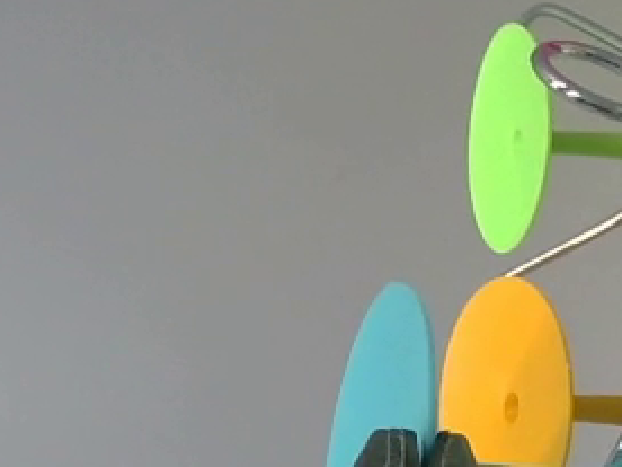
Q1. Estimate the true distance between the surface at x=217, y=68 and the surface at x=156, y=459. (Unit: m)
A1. 0.341

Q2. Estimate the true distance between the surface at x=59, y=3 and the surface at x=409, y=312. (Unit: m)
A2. 0.286

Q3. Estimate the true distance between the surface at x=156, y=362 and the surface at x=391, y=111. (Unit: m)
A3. 0.236

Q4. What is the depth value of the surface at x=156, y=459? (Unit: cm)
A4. 65.3

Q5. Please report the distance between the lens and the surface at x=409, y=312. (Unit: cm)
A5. 16.2

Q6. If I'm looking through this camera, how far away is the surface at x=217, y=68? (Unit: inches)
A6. 16.5

